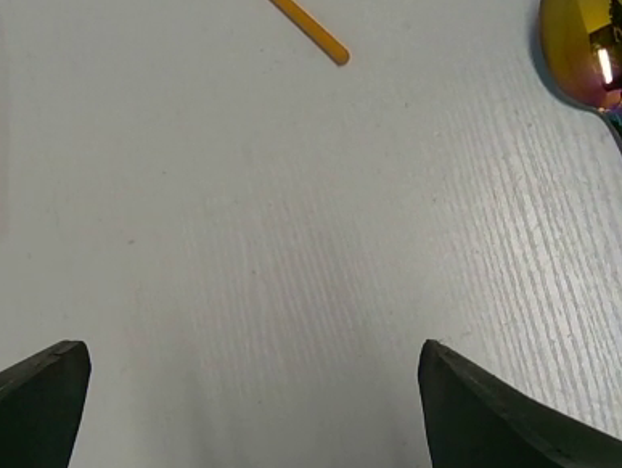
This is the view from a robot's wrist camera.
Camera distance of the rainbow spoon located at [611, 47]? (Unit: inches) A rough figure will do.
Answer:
11 inches.
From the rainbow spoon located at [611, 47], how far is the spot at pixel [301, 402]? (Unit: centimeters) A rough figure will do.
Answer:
21 centimeters.
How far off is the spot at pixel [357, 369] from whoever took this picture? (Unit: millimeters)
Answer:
297 millimeters.
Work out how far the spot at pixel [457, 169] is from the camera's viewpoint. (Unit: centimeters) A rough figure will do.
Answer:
30 centimeters.
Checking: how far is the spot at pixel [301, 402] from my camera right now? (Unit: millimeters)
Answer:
300 millimeters.
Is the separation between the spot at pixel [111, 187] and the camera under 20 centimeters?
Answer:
No.
